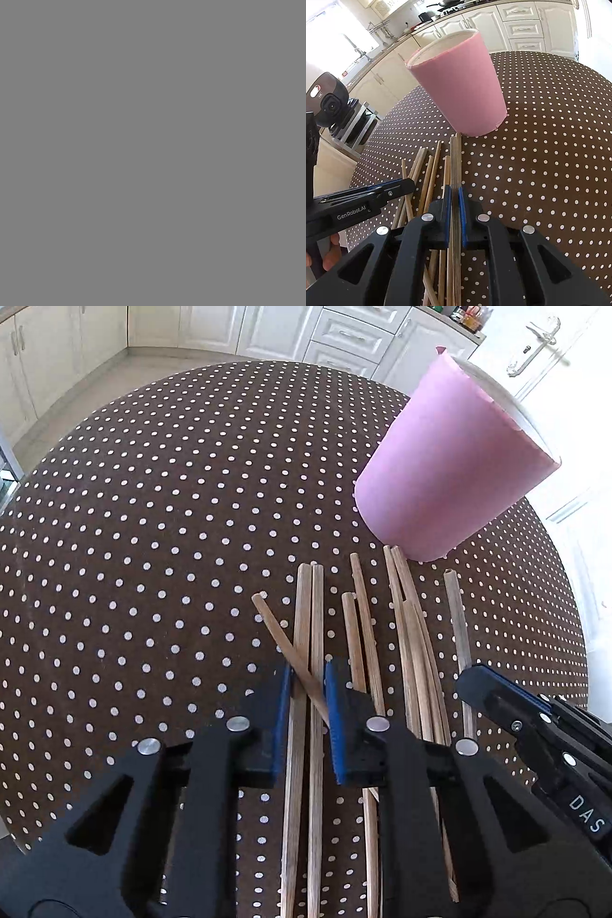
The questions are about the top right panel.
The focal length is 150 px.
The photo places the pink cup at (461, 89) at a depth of 13 centimeters.
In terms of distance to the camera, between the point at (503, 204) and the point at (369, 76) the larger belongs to the point at (369, 76).
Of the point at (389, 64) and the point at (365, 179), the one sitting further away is the point at (389, 64).
